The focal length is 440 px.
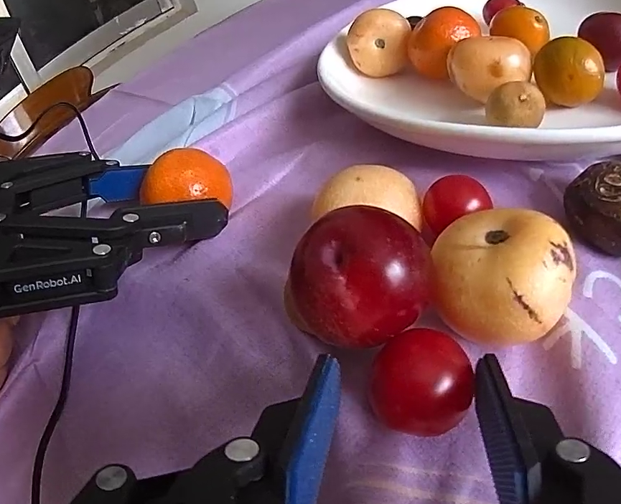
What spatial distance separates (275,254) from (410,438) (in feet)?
0.344

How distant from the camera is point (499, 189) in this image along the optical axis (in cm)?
18.0

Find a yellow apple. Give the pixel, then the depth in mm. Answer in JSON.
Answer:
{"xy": [501, 274], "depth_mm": 112}

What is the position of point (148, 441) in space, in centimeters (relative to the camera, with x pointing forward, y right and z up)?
(15.5, -6.7, -7.3)

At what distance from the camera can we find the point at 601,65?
17.1 centimetres

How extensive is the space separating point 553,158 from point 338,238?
111 millimetres

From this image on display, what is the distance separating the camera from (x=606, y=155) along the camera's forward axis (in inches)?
5.98

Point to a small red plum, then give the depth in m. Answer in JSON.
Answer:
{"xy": [422, 382], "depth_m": 0.110}

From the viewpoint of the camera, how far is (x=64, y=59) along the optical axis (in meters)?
1.157

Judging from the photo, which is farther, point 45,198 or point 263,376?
point 45,198

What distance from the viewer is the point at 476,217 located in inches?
5.22

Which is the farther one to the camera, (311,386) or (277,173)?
(277,173)

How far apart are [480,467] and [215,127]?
0.866 ft

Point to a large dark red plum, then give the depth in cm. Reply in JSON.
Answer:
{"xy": [357, 274], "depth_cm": 11.1}

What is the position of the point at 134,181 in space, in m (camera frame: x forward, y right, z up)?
(0.227, -0.098, 0.038)

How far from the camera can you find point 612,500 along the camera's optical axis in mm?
51

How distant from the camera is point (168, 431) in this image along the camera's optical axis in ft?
0.511

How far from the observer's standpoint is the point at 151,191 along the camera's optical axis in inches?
8.03

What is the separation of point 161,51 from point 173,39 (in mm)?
62

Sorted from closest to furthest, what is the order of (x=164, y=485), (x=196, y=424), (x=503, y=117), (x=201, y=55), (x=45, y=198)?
(x=164, y=485) → (x=196, y=424) → (x=503, y=117) → (x=45, y=198) → (x=201, y=55)
